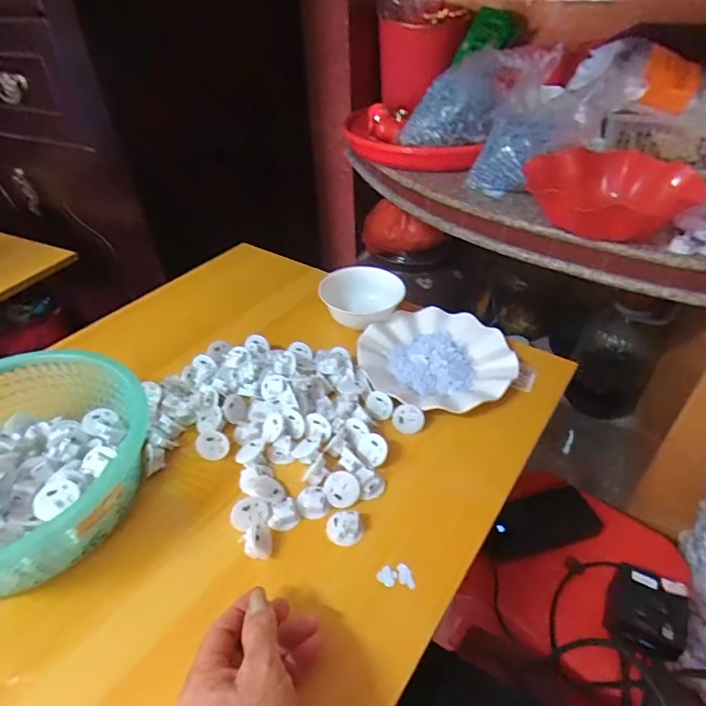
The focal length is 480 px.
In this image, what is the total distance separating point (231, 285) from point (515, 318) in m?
0.832

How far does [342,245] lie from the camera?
1.424 m

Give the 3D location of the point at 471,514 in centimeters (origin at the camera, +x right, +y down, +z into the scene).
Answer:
(11.4, 15.5, 45.6)

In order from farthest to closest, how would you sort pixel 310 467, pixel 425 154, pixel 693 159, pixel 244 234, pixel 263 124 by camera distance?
pixel 244 234 > pixel 263 124 > pixel 425 154 > pixel 693 159 > pixel 310 467

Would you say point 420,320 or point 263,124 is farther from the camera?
point 263,124

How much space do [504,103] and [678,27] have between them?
36.7 cm

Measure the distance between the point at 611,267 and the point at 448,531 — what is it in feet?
1.480

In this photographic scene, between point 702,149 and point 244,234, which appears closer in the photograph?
point 702,149

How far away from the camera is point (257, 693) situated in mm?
267

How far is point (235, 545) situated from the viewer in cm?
41.7

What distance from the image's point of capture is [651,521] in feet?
2.827

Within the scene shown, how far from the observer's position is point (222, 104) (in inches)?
44.47

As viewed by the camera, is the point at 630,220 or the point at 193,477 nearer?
the point at 193,477

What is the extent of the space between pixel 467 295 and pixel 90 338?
0.901 m

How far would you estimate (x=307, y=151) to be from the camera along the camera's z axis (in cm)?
115.4

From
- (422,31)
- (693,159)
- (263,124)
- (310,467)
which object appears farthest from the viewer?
(263,124)

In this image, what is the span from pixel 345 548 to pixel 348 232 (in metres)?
1.088

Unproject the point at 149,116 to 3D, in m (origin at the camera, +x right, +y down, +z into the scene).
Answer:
(-0.515, -0.597, 1.205)

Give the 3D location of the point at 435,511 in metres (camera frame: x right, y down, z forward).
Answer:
(0.079, 0.152, 0.456)

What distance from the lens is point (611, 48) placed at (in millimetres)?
729

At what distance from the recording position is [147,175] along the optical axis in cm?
132.3

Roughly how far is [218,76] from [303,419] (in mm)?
938

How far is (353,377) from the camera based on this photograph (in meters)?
0.552
